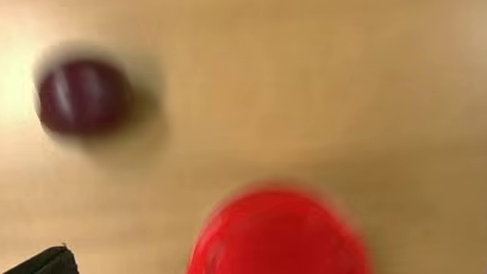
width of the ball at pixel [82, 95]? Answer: 4.8 centimetres
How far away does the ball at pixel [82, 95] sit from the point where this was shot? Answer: 24.9 centimetres
